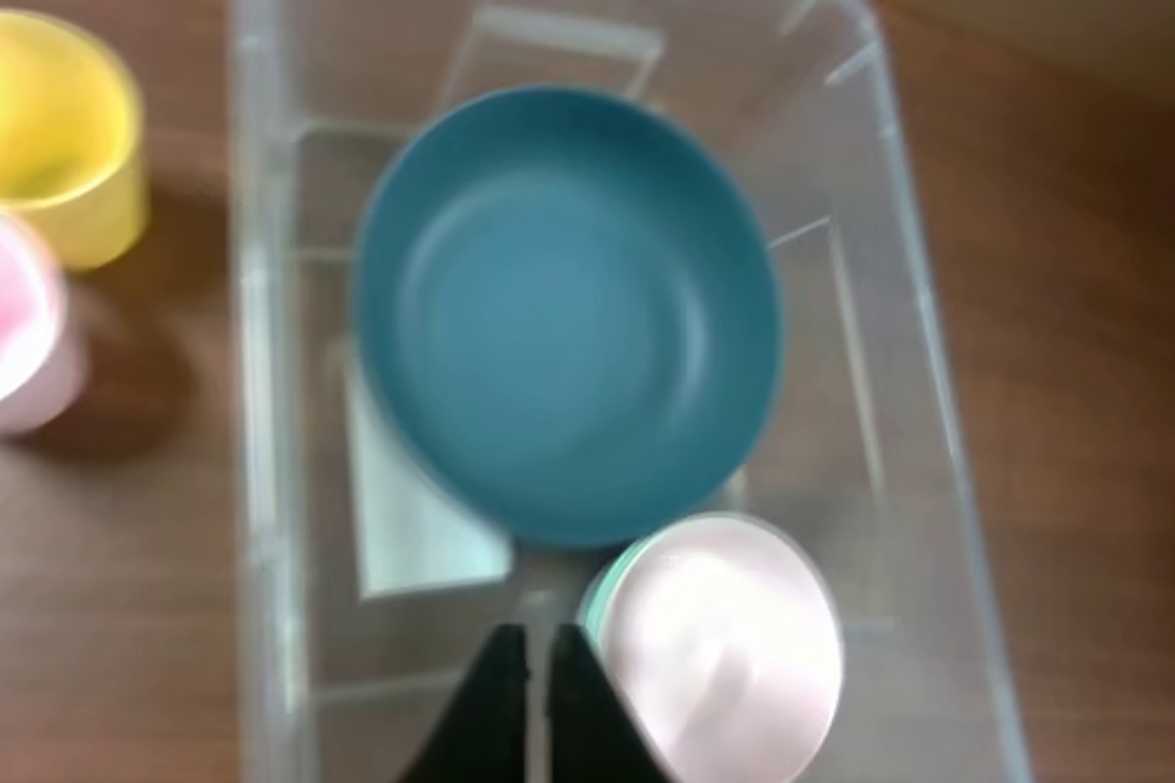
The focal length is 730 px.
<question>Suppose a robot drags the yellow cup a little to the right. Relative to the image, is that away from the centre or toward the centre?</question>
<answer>Toward the centre</answer>
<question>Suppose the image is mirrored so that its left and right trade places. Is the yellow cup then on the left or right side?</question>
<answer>Right</answer>
